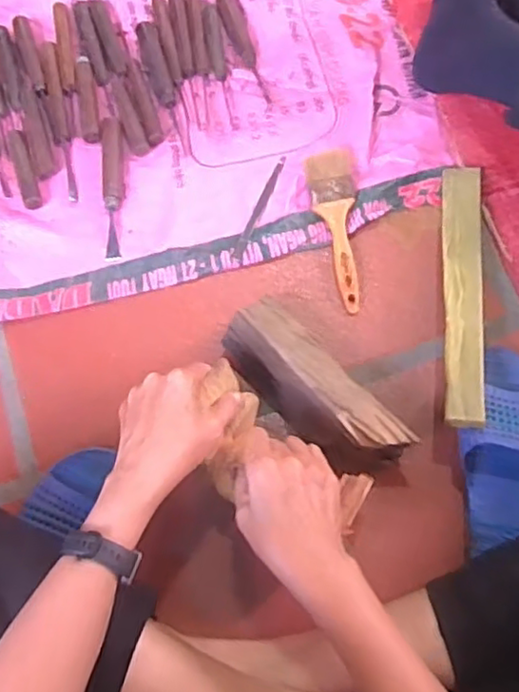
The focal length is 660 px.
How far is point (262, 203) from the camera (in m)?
0.707
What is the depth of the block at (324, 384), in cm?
61.7
